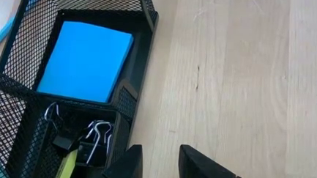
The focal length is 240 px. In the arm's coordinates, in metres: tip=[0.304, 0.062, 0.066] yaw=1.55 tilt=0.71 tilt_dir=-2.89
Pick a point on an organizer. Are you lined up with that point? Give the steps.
Organizer: pixel (120, 102)
Where the gripper would land if lowered vertically: (173, 173)
Error right in the image: about -0.032 m
Error up in the image: about 0.048 m
Image right, in the arm's axes = (cos(yaw), sin(yaw)) = (cos(1.55), sin(1.55)) = (0.021, 1.000)
Image up, in the arm's axes = (-sin(yaw), cos(yaw)) = (-1.000, 0.021)
Move = error right * image right + error up * image up = -0.032 * (0.021, 1.000) + 0.048 * (-1.000, 0.021) = (-0.049, -0.031) m
New position = tip + move = (0.304, 0.062) + (-0.049, -0.031) = (0.255, 0.031) m
Distance to move = sqrt((-0.049)^2 + (-0.031)^2) = 0.058 m
Lined up (within 0.02 m)? 0.058 >= 0.02, so no
